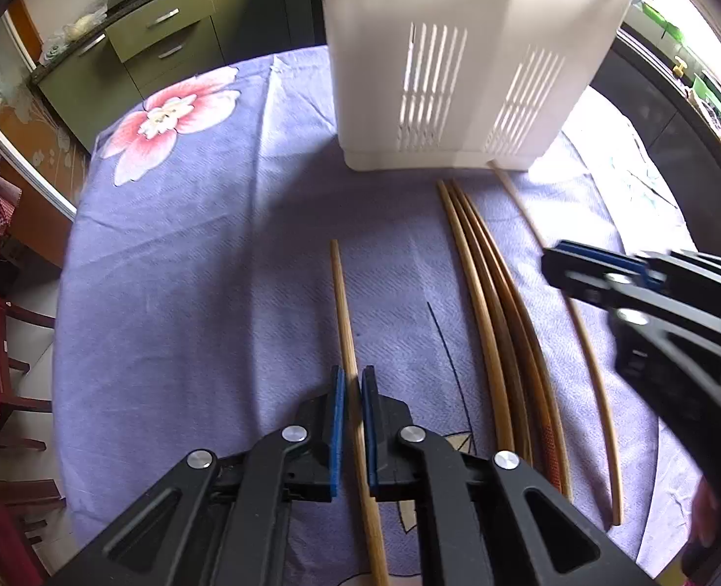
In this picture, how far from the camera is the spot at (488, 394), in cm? 12.9
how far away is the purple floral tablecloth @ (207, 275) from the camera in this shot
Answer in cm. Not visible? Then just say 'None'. 14.8
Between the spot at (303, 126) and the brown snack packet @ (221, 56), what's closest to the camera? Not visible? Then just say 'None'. None
